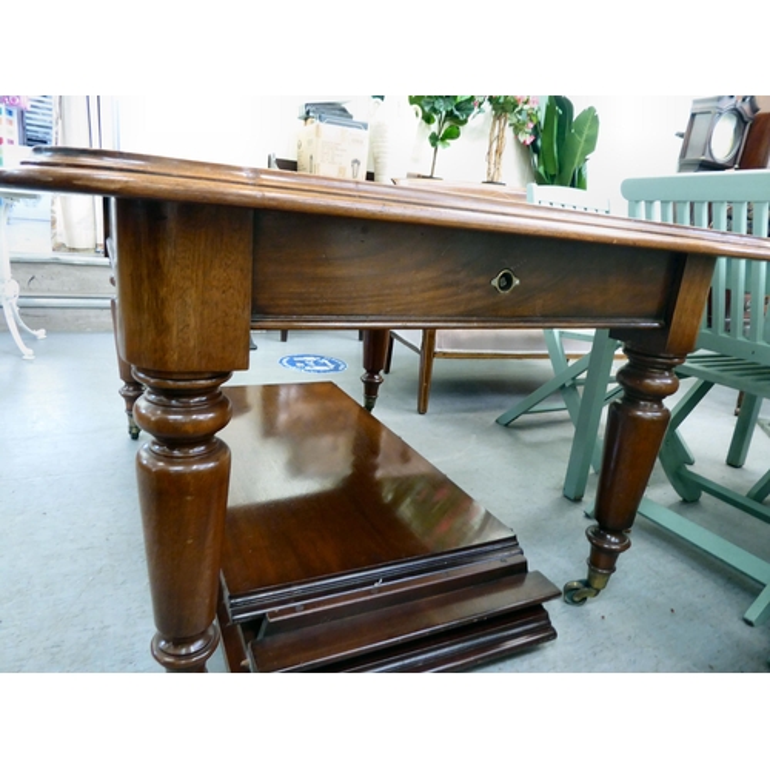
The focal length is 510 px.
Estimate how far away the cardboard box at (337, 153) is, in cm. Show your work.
Edge pixels: (297, 150), (368, 150)
True size ~ 25.0 cm
Size in pixels = 368 - 297 = 71 px
Depth = focal length * true size / size in pixels = 510 * 25.0 / 71 = 179.6 cm
